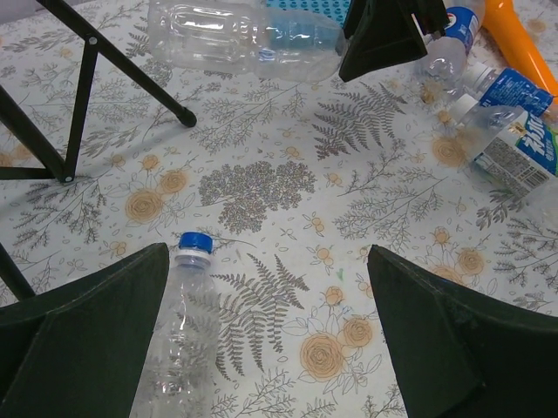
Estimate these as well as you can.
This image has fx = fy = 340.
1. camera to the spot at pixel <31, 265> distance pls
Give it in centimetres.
Maybe 33.5 cm.
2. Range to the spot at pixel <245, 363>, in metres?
I'd say 0.306 m.
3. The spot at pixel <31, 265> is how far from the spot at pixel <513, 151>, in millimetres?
Straight line: 508 mm.
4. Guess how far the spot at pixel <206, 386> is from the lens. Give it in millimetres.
Maybe 295 mm.
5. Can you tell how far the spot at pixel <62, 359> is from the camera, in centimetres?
Roughly 7.6 cm.
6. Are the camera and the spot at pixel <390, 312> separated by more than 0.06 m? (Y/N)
Y
